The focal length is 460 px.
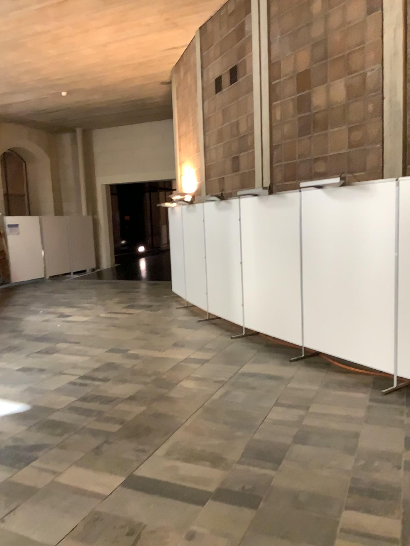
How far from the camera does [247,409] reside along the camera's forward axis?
3.91 metres

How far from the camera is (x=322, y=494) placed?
2705 mm

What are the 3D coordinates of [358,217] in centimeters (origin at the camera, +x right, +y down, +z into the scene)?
(152, -49, 448)

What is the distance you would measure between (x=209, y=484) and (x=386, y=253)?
2593 millimetres

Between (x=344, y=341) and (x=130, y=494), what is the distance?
287 centimetres

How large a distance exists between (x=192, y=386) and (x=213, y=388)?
223mm

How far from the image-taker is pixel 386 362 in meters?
4.32

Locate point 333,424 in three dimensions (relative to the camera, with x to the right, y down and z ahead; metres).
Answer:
(1.01, 1.24, 3.57)

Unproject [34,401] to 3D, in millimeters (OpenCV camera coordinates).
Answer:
(-1586, 1252, 4246)

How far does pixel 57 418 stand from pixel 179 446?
119 centimetres

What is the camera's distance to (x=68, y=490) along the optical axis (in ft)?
9.37

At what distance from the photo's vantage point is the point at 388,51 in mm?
4281

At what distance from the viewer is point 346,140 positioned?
16.1 feet

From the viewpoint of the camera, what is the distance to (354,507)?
101 inches

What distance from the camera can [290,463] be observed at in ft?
10.0

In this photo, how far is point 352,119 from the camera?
15.8 feet

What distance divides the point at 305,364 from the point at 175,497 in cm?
260
